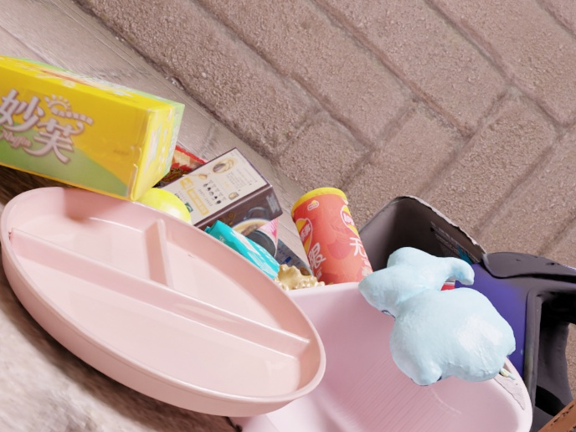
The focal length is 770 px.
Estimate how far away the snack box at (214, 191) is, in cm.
84.9
